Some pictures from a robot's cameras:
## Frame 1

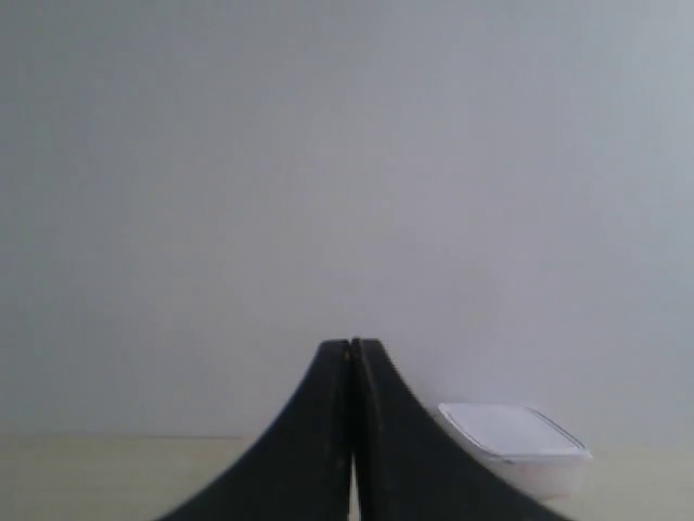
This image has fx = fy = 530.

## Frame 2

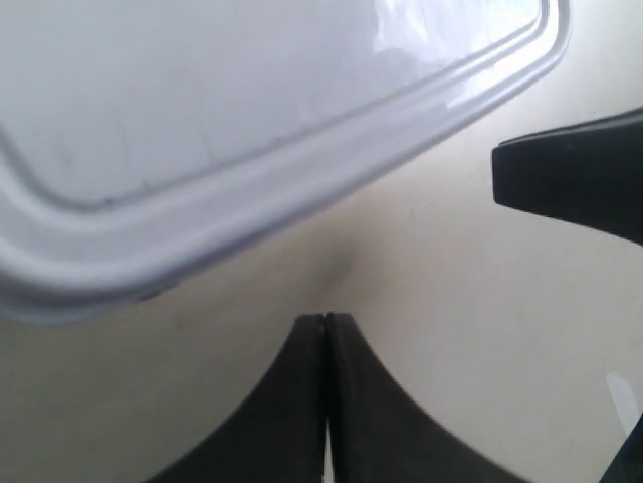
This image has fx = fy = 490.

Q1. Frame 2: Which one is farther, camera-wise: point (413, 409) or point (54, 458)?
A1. point (54, 458)

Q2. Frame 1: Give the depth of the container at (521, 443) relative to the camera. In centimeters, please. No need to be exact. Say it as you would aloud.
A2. seventy-one centimetres

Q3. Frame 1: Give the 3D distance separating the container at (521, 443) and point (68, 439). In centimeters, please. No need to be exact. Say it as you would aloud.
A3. fifty-seven centimetres

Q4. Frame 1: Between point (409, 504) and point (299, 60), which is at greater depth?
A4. point (299, 60)

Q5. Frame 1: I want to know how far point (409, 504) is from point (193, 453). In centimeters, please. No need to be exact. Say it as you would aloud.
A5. sixty-eight centimetres

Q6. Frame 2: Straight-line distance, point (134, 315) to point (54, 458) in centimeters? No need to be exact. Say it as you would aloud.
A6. four centimetres

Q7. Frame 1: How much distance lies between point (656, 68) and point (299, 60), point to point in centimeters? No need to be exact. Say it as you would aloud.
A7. fifty centimetres

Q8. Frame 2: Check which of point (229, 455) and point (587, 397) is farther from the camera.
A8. point (587, 397)

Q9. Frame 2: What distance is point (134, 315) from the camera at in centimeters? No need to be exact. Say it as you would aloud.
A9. fourteen centimetres

